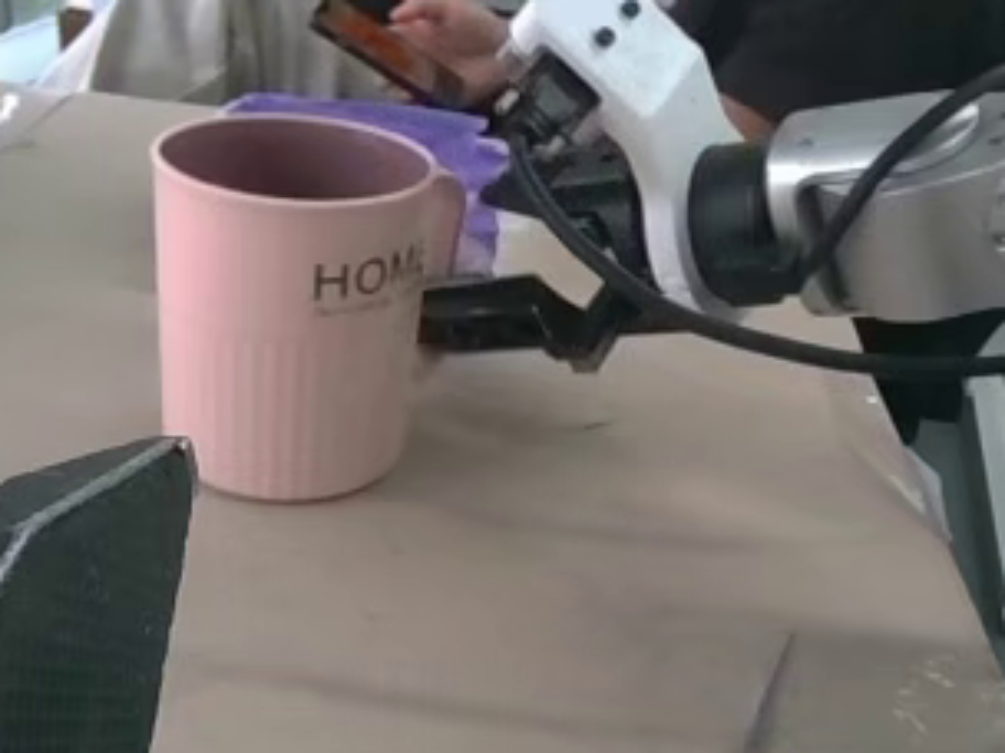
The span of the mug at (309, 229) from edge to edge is 7 cm.
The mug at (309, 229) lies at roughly 33 cm from the camera.
